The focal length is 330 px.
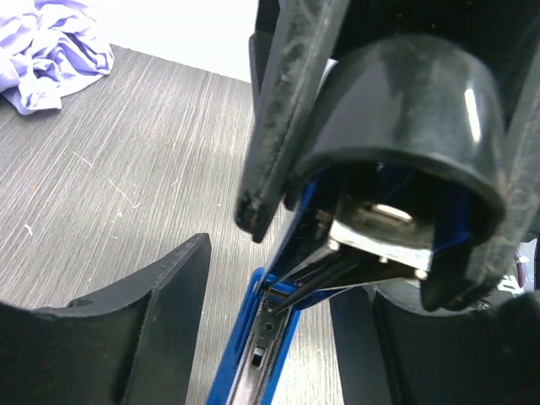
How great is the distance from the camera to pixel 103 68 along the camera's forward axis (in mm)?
428

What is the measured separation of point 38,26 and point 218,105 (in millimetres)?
220

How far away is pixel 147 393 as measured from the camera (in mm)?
71

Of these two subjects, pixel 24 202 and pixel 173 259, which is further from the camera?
pixel 24 202

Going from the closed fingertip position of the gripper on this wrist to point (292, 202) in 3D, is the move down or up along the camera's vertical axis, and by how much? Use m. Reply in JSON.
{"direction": "up", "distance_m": 0.017}

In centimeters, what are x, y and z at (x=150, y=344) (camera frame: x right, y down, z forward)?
(-2.3, 2.8, 6.4)

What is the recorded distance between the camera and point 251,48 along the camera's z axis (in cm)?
9.8

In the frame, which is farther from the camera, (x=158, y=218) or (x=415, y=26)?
(x=158, y=218)

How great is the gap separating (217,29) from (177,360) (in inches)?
20.11

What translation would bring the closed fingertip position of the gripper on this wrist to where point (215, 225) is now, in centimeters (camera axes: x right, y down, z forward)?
(-5.2, 0.5, 18.4)

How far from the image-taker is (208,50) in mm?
514

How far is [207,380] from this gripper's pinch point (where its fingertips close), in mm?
154

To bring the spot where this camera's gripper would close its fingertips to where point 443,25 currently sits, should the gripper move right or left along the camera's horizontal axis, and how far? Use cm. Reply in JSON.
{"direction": "right", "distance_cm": 5.0}

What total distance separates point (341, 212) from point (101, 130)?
393 millimetres

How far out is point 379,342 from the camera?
6.2 centimetres

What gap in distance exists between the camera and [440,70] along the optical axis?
0.127 ft

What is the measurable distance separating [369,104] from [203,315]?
3.89 inches

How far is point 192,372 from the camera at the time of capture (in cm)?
10.0

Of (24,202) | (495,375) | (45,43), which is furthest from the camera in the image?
(45,43)

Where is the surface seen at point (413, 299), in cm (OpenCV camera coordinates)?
(3.3, 2.2, 7.7)

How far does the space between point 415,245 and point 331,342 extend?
0.072 metres

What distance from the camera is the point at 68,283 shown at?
260 millimetres

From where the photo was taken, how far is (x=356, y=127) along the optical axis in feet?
0.126

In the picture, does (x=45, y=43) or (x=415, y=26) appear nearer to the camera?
(x=415, y=26)

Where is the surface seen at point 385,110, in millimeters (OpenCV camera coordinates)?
(13, -11, 38)

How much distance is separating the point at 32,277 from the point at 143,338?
256mm

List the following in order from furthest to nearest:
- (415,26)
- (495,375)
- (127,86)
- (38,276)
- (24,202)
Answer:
(127,86) > (24,202) > (38,276) > (415,26) > (495,375)
